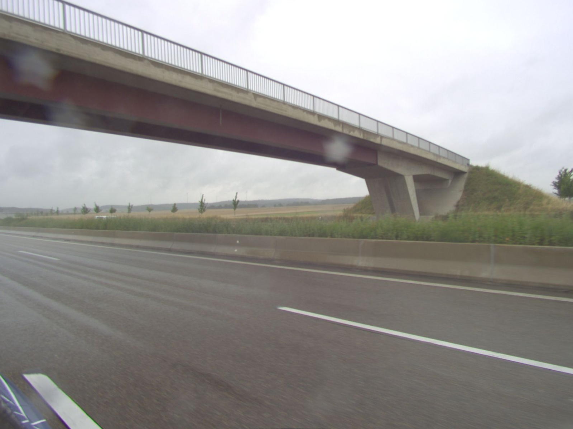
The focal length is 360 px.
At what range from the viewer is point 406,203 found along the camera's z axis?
32.7 metres

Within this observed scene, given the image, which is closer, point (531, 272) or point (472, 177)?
point (531, 272)

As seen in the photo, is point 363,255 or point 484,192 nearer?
point 363,255

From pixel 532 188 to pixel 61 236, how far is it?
146ft

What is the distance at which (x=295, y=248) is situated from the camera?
12.1m

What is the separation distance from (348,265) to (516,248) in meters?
4.29

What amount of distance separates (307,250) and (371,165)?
18188 millimetres

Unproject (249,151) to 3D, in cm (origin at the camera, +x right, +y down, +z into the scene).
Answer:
(-232, -380, 2228)

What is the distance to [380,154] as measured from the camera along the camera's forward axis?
2821 centimetres

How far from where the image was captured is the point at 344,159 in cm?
2986

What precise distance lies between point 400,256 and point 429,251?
2.64 feet

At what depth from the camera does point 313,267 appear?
36.0 feet

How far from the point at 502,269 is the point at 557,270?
3.28ft

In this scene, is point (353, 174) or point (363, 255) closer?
point (363, 255)

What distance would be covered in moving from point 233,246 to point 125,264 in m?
4.00

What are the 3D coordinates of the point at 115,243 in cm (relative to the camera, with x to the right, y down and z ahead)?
(-1042, 174, 2195)

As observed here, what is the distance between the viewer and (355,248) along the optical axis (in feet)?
34.5

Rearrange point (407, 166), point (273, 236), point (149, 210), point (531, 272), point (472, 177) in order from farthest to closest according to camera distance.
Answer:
point (149, 210)
point (472, 177)
point (407, 166)
point (273, 236)
point (531, 272)

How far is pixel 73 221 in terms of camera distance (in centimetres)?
3180

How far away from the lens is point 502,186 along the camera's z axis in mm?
36633

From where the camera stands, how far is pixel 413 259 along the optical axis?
30.8 ft

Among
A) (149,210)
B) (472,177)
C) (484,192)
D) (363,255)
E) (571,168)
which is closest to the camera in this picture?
(363,255)

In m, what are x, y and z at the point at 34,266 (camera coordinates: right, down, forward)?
(-8.31, 1.66, 11.96)
